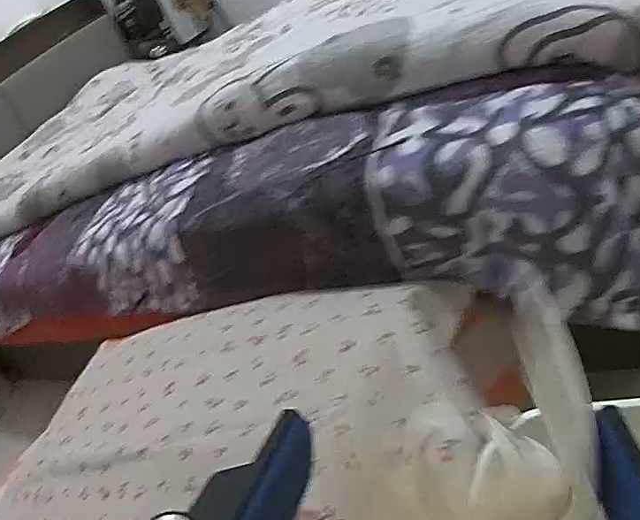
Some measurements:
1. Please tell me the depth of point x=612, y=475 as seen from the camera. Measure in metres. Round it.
approx. 0.09 metres
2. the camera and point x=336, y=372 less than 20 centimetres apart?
no
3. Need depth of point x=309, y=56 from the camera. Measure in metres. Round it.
approx. 0.64 metres
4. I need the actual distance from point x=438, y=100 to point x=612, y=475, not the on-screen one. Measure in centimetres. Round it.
approx. 50 centimetres
